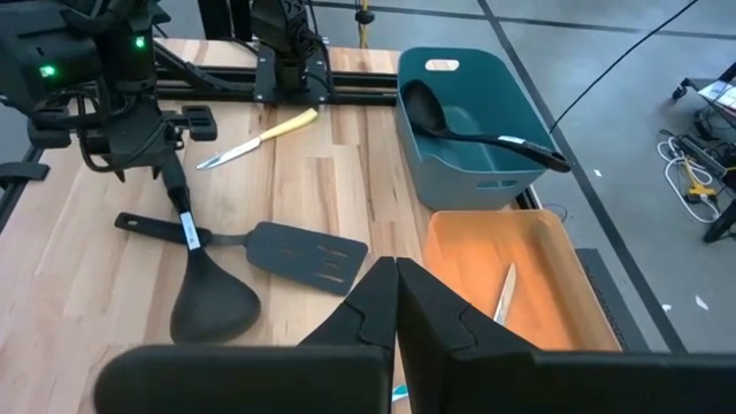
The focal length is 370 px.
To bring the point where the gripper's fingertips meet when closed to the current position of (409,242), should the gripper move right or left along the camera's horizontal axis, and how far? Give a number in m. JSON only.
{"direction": "right", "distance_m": 0.054}

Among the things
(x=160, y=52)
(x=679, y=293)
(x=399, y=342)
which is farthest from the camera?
(x=679, y=293)

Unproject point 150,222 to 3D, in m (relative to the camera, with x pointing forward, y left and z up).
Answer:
(0.481, 0.278, -0.017)

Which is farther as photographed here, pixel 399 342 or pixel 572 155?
pixel 572 155

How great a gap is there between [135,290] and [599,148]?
7.512 ft

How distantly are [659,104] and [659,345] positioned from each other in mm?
1720

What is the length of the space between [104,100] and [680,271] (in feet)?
6.915

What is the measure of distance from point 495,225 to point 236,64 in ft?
1.791

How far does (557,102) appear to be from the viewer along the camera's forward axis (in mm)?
2244

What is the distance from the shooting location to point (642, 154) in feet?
6.752

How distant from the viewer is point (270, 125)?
63.1 centimetres

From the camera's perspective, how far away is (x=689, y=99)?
2.436 meters

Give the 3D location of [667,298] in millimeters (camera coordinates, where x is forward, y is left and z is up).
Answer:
(1538, -1263, -370)

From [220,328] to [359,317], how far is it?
382mm

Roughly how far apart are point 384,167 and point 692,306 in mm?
1683

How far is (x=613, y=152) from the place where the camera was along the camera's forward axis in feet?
6.701

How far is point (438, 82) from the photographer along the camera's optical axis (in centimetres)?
66.8

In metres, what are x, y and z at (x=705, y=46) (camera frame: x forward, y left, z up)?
(2.899, -2.672, 1.277)

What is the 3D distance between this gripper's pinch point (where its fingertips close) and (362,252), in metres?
0.406

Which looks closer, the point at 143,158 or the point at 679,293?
the point at 143,158

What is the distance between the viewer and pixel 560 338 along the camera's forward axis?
0.479 m

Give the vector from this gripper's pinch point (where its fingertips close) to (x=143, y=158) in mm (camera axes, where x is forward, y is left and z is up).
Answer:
(262, 232, 70)

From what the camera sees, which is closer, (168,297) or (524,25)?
(168,297)

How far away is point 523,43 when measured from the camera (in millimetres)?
2611

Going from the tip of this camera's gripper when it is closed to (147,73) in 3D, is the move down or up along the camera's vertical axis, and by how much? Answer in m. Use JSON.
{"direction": "up", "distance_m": 0.153}

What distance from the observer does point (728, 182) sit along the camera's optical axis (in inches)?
76.48

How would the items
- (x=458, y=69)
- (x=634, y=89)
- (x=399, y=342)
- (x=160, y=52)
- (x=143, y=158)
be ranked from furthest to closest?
1. (x=634, y=89)
2. (x=458, y=69)
3. (x=160, y=52)
4. (x=143, y=158)
5. (x=399, y=342)
